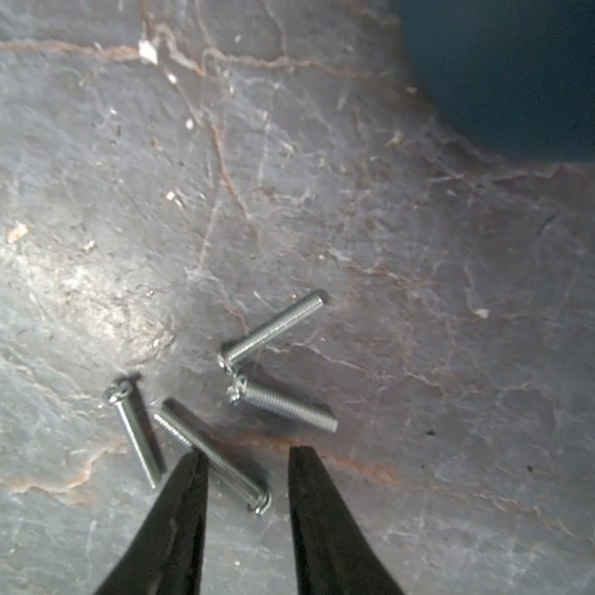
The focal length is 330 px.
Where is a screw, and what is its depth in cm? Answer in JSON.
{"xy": [251, 488], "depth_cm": 10.7}
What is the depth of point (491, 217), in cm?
9.2
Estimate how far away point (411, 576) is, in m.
0.120
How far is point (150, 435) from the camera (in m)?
0.104
